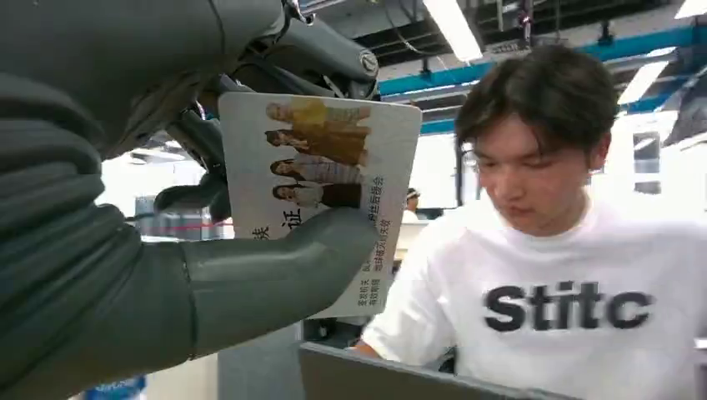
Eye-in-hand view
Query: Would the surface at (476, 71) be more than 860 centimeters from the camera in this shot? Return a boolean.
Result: False
